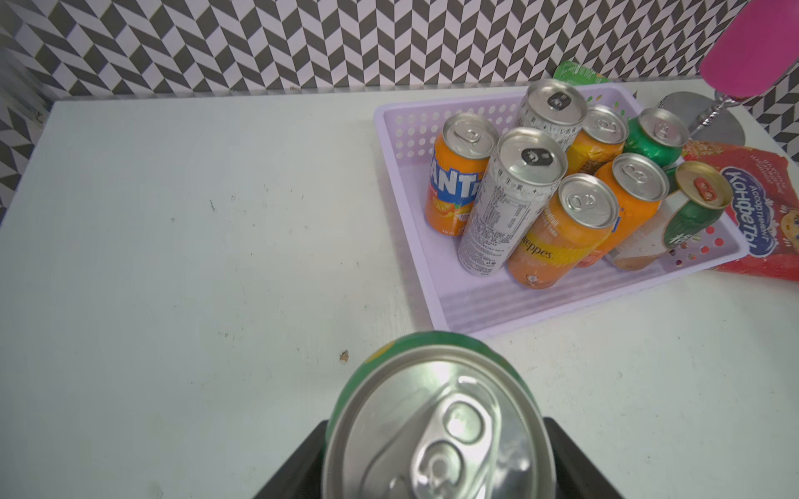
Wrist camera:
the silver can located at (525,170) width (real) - 0.052 m
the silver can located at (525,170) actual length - 0.147 m
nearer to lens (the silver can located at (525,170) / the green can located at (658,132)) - The silver can
